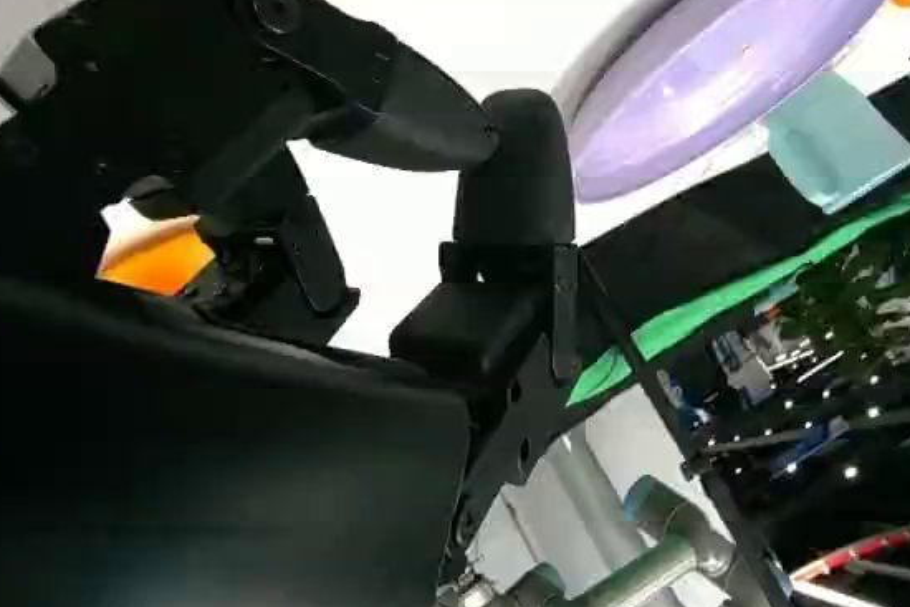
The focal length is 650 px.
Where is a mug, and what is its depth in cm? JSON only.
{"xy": [841, 149], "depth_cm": 47.3}
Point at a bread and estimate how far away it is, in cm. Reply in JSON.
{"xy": [156, 255], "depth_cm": 22.4}
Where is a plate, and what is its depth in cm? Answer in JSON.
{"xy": [743, 50], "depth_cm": 36.0}
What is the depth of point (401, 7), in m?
0.185
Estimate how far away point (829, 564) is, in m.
4.712
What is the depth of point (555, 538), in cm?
176.5
